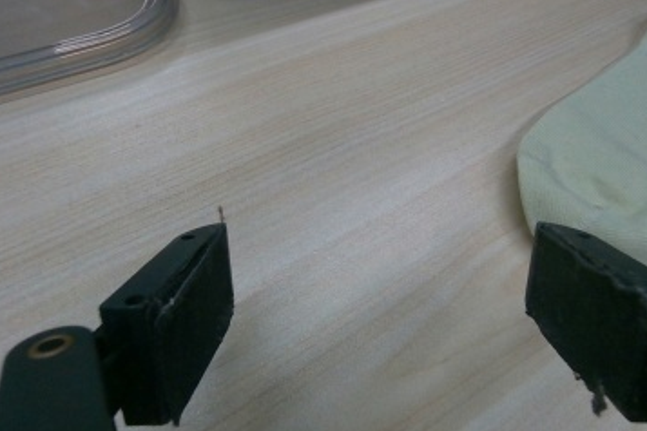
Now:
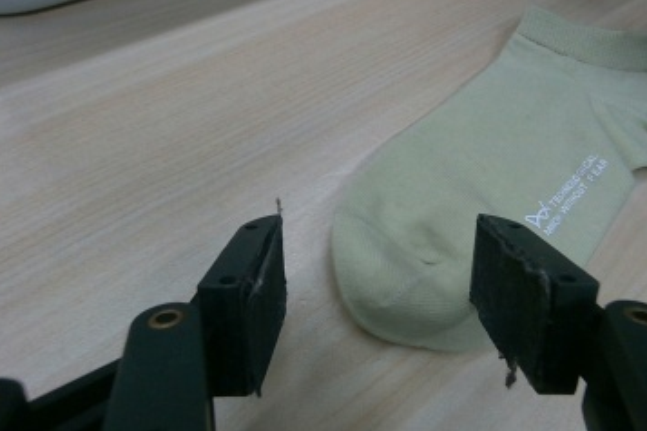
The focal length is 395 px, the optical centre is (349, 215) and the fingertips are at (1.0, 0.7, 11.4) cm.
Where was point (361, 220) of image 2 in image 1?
[541, 163]
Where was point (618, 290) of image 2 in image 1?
out of view
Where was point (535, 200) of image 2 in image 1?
out of view
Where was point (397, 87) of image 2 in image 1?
[548, 65]
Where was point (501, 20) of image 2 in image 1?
[635, 14]
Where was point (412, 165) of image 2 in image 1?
[573, 128]
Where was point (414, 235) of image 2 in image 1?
[582, 183]
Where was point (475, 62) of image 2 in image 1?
[616, 48]
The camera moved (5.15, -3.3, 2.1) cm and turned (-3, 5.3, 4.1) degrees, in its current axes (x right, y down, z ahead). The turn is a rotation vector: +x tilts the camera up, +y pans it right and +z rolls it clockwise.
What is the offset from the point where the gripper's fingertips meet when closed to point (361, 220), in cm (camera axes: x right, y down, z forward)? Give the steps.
Same point in image 1: (541, 163)
Lens distortion: small
Corrected for the turn = (541, 163) rotated by (3, -5.3, -4.1) degrees = (494, 132)
Parallax in x = 494 − 361 = 133 px
Pixels from centre = 494 − 349 = 145 px
Depth = (focal length × move right − pixels from centre × move ahead) / parallax = (395 × 5.15 − 145 × 2.1) / 133 = (2034.25 − 304.5) / 133 = 1729.75 / 133 = 13.0 cm
Right of the camera = (x − centre x) × depth / focal length = (361 − 349) × 13.0 / 395 = 0.4 cm
Down from the camera = (y − centre y) × depth / focal length = (220 − 215) × 13.0 / 395 = 0.2 cm
Offset = (right, down, depth) − fingertips = (0.4, 0.2, 13.0) − (1.0, 0.7, 11.4) = (-0.6, -0.5, 1.6) cm
Between the fingers? no
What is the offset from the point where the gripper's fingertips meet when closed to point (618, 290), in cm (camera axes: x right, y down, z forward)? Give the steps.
Same point in image 1: out of view, so can't triangulate
Depth ≈ 14.0 cm
Right of the camera = (x − centre x) × depth / focal length = (618 − 349) × 14.0 / 395 = 9.5 cm
Down from the camera = (y − centre y) × depth / focal length = (290 − 215) × 14.0 / 395 = 2.7 cm
Offset = (right, down, depth) − fingertips = (9.5, 2.7, 14.0) − (1.0, 0.7, 11.4) = (8.5, 2.0, 2.6) cm
Between the fingers? no
